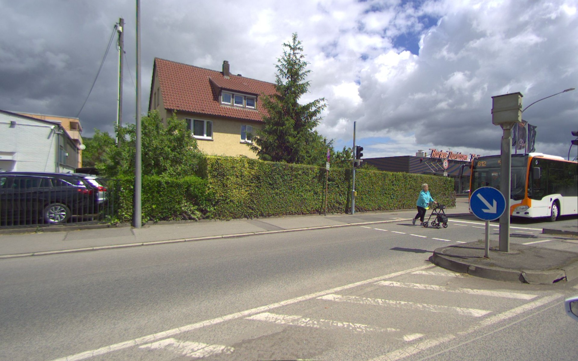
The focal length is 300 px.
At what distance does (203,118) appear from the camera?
23213 mm

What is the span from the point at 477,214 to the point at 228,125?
21205mm

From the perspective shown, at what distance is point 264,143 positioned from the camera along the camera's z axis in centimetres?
1590

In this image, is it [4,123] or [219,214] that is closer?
[219,214]

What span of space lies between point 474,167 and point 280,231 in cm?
1076

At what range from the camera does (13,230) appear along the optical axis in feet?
24.6

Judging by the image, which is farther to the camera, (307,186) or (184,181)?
(307,186)

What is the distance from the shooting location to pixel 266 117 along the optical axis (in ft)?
56.6

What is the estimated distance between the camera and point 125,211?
892 cm

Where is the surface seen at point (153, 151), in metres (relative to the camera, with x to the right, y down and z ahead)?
(-4.32, -0.93, 9.28)

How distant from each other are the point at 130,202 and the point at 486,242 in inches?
375

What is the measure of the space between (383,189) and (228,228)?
9624 mm

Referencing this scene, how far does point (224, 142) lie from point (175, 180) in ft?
48.6

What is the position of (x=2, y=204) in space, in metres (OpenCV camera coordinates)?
(-7.26, 0.52, 7.46)

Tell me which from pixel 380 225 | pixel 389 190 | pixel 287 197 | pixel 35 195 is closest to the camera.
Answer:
pixel 35 195

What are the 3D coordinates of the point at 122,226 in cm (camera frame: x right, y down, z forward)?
(-489, 122, 862)

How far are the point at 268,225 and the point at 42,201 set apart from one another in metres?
6.46

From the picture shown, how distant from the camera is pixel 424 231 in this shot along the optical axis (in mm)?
9460

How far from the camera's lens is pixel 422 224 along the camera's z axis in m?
10.9

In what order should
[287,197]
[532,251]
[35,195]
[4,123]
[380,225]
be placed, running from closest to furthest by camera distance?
[532,251] < [35,195] < [380,225] < [287,197] < [4,123]

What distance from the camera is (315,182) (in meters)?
13.0

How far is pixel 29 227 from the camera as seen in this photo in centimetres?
767
